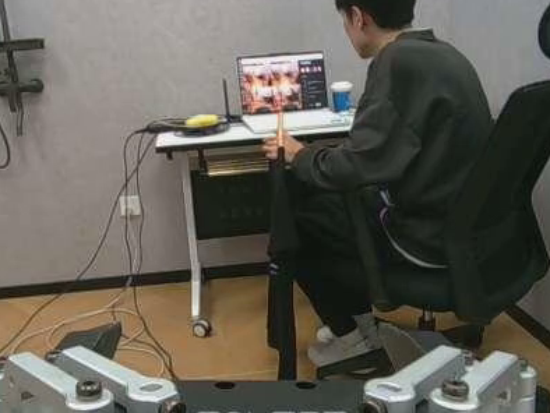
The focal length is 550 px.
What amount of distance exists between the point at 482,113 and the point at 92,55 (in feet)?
5.086

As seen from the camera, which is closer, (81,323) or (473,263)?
(473,263)

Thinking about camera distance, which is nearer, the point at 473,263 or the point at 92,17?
the point at 473,263

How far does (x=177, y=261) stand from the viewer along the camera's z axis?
252.0 cm

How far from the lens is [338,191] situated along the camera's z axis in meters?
1.386

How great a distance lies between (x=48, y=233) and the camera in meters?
2.392

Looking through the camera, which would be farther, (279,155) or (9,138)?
(9,138)

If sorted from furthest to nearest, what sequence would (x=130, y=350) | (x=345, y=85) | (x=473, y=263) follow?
(x=345, y=85)
(x=130, y=350)
(x=473, y=263)

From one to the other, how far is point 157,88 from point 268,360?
1208 mm

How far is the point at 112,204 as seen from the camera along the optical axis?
2.403 metres

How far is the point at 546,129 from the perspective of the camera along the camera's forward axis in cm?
134.3

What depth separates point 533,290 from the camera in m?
1.992

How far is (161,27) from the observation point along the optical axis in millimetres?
2225

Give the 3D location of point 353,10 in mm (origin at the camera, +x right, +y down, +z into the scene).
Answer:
(204, -516, 1459)

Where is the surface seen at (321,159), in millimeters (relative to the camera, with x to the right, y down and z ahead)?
(116, -119, 1409)

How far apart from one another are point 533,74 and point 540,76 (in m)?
0.033

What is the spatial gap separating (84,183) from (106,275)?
0.448m

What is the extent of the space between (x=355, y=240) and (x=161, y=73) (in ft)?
4.165

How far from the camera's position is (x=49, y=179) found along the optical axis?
7.626ft

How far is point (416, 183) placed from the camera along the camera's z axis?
1.392 metres

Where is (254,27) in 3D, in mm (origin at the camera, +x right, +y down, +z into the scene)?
(-88, -751, 2287)

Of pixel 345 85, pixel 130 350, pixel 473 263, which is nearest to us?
pixel 473 263

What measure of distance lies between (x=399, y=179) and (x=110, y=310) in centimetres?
145.6
